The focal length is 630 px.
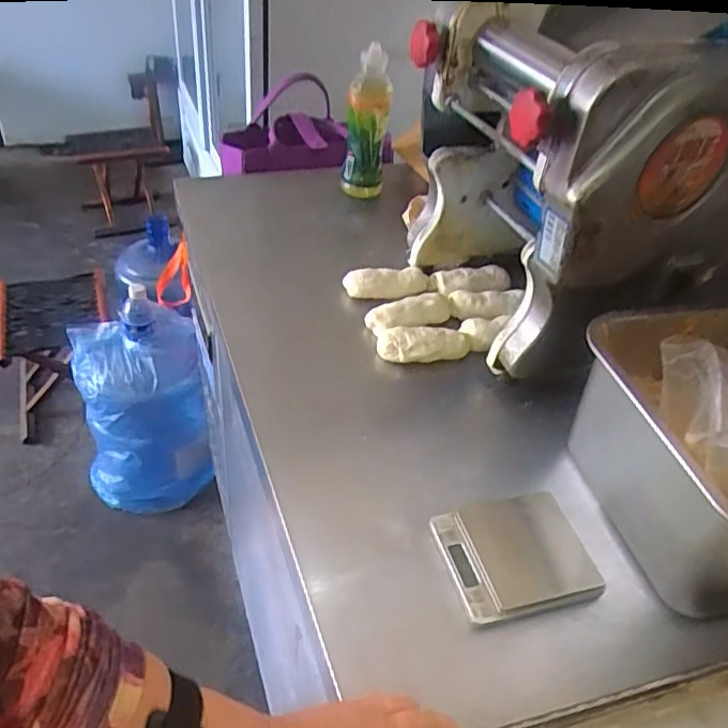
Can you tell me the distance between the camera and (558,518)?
22.91 inches

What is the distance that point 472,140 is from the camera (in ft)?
2.62

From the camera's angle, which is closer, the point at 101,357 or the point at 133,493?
the point at 101,357

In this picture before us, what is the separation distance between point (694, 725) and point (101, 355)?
1124 millimetres

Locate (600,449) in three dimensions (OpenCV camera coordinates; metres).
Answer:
(0.230, 0.083, 0.615)

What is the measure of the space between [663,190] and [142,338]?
0.99m

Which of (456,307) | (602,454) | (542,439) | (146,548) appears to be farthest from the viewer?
(146,548)

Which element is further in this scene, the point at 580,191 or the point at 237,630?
the point at 237,630

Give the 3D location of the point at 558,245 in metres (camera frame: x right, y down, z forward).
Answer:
(0.180, -0.109, 0.585)

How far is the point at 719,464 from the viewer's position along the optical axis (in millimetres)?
439

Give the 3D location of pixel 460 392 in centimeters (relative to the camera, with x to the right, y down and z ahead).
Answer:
(11.6, 3.4, 75.4)

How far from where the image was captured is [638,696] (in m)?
0.45

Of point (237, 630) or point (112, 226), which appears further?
point (112, 226)

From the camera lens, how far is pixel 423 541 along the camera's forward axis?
0.57m

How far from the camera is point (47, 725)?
28.9 centimetres

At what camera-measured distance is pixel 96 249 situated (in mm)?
2174

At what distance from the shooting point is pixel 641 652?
20.65 inches

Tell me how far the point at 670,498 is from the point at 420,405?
0.987 ft

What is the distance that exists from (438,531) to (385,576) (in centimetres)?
6.2

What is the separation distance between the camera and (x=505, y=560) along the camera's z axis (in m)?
0.55

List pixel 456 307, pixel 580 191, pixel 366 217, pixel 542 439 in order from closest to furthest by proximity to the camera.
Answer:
1. pixel 580 191
2. pixel 542 439
3. pixel 456 307
4. pixel 366 217

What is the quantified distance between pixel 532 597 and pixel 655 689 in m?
0.11

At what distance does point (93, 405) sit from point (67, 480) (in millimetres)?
303
